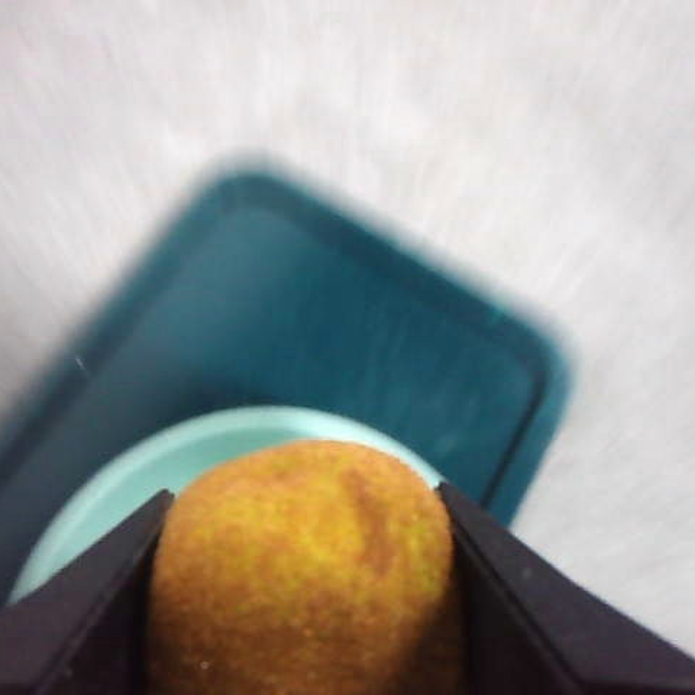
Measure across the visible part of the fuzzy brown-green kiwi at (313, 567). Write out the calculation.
Actual span ≈ 4.4 cm
Edges: (154, 567), (452, 567)
Span in the image = 452 - 154 = 298 px
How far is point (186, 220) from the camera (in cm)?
25.8
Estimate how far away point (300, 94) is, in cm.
29.0
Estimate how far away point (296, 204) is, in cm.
26.6
